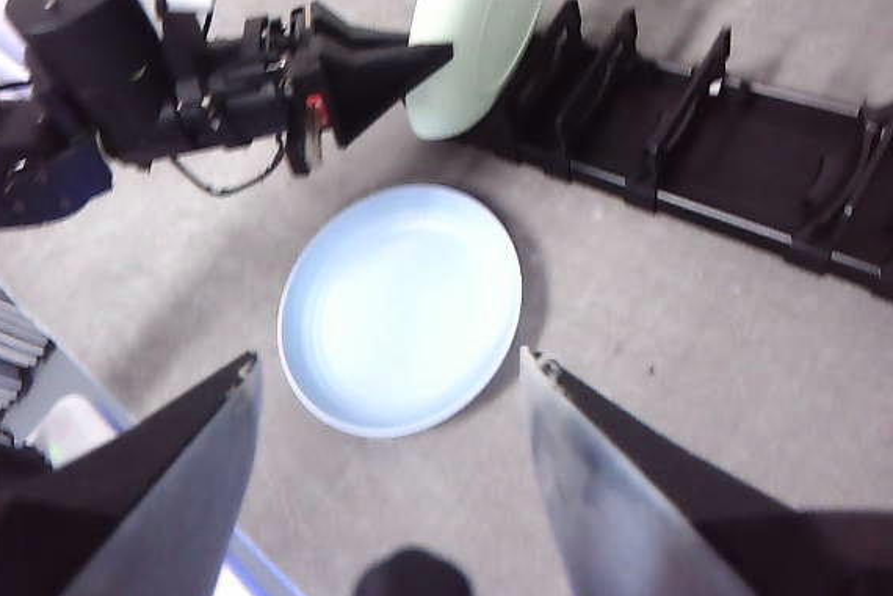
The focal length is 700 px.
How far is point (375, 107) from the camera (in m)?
0.427
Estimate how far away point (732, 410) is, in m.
0.430
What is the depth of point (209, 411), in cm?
10.0
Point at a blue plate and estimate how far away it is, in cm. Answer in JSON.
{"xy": [400, 306], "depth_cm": 55.3}
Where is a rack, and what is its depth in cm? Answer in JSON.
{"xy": [737, 159], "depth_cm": 49.4}
